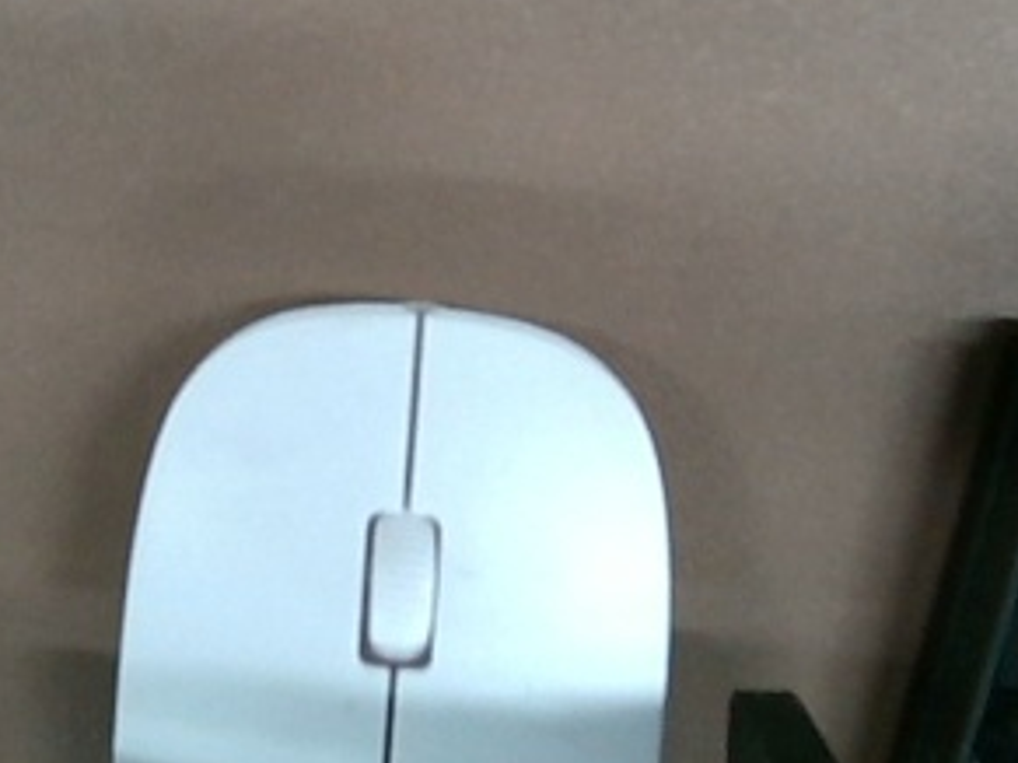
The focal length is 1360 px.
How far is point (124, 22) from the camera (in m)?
0.144
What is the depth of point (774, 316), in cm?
14.7
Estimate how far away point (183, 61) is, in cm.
14.4
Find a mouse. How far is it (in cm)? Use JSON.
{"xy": [393, 638], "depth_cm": 13.3}
